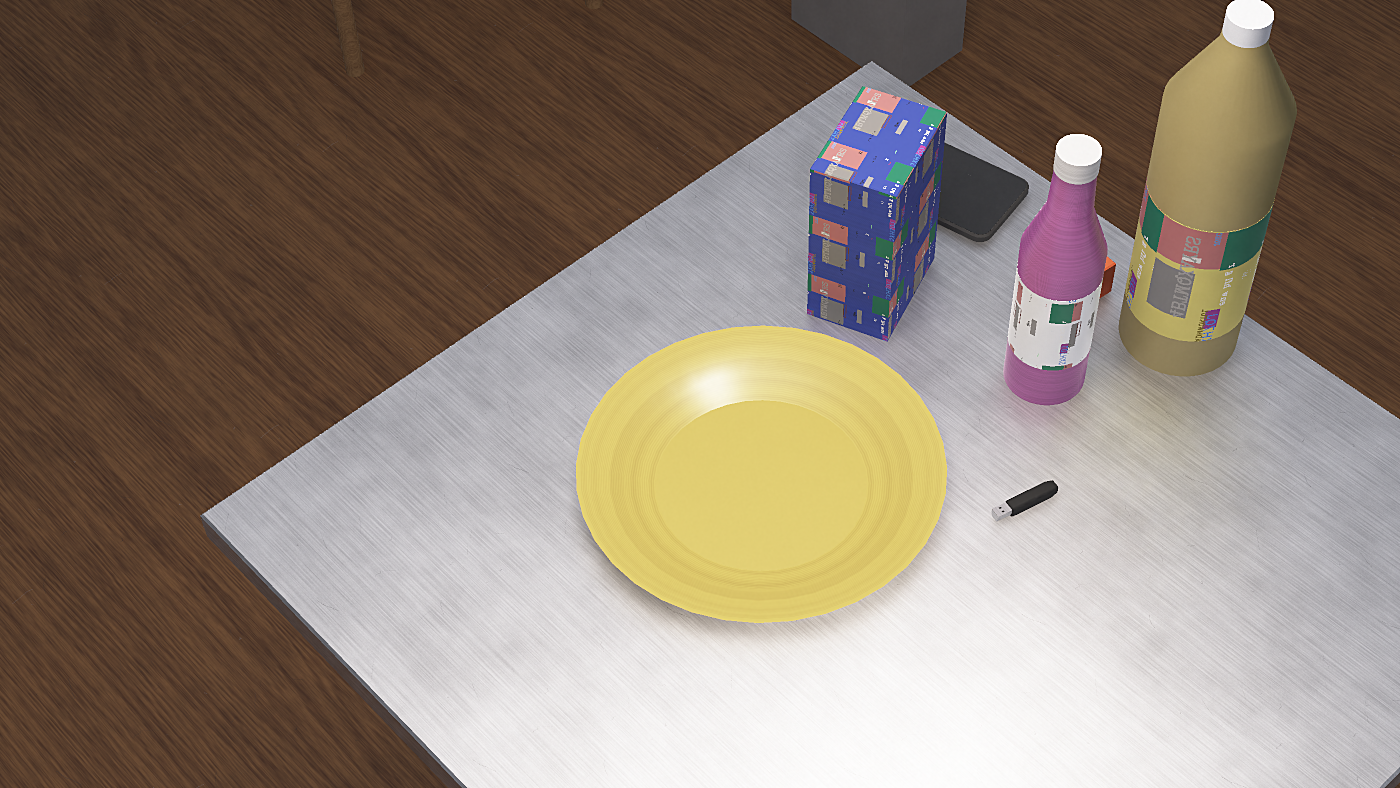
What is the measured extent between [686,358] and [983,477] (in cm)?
23.5

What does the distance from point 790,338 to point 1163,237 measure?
0.923 ft

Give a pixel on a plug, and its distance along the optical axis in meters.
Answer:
[1025, 500], 1.491 meters

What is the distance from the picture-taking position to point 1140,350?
1.571 meters

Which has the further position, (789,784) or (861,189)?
(861,189)

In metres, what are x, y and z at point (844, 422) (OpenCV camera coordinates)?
(0.105, 0.021, 1.545)

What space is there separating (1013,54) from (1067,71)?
85mm

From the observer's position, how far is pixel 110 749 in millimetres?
2459

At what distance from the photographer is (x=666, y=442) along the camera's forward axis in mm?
1539

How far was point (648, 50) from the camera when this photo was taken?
10.457ft

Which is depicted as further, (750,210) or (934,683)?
(750,210)

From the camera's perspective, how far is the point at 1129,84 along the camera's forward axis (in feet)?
10.217

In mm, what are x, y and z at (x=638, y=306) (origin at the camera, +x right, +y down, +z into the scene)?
(-47, -67, 1628)

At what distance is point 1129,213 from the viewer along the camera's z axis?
295.1 centimetres

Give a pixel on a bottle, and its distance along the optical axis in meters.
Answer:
[1208,199], 1.428 meters

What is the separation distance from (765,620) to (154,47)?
211.1 centimetres

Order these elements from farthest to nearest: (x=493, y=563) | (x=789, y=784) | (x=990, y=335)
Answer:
(x=990, y=335) → (x=493, y=563) → (x=789, y=784)

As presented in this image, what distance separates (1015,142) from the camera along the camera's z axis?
9.989 feet

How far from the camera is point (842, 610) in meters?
1.450
